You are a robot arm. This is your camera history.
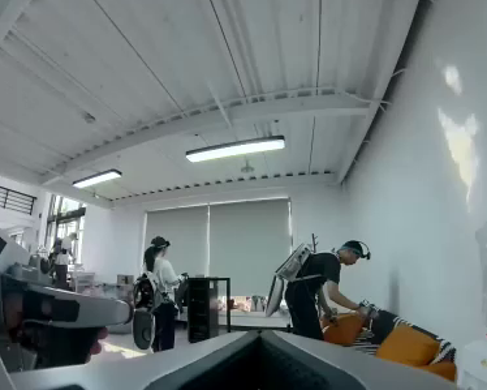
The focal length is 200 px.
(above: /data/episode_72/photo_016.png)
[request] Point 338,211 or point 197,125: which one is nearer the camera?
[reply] Point 197,125 is in front.
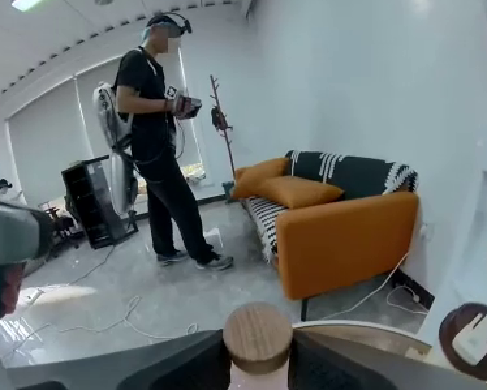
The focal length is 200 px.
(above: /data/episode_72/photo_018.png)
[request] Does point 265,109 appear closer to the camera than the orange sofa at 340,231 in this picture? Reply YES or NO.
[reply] NO.
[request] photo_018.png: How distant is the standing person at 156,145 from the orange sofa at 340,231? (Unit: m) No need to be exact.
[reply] Around 1.1 meters, point to point.
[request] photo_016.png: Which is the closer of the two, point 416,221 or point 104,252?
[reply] Closer: point 416,221
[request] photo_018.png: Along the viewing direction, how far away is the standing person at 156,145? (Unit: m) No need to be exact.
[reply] It's about 1.1 meters away.
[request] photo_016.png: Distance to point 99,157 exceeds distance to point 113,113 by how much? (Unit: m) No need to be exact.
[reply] Point 99,157 is farther by 0.4 meters.
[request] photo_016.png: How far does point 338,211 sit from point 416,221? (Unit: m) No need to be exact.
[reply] ~2.1 meters
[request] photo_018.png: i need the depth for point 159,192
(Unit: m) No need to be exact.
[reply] I'd estimate 1.2 meters.
